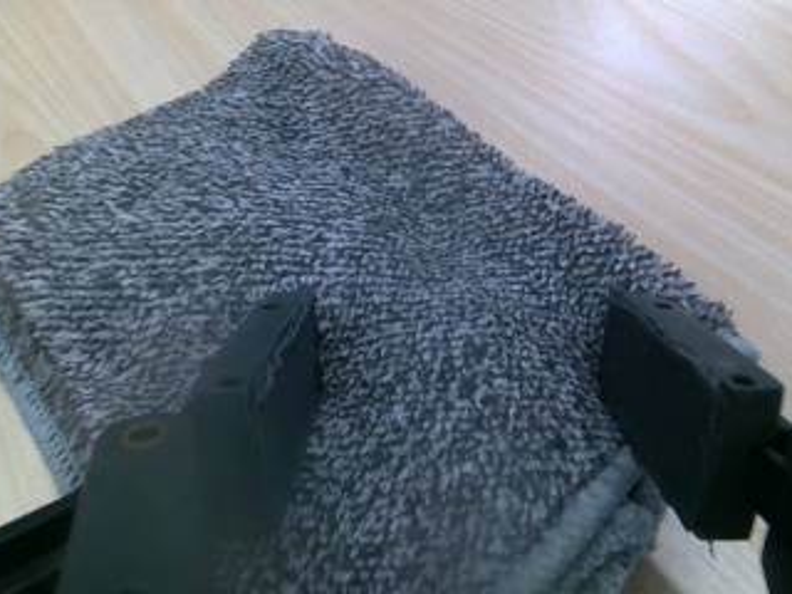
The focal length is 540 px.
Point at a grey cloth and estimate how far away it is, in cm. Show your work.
Location: (300, 179)
Opposite edges: (33, 165), (653, 531)
Span in pixels = sqrt((653 - 33)^2 + (531 - 165)^2) = 720 px
Physical span: about 13.5 cm
Depth = focal length * physical span / span in pixels = 540 * 13.5 / 720 = 10.1 cm
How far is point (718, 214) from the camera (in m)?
0.135
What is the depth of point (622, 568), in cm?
7.9
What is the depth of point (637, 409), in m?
0.079
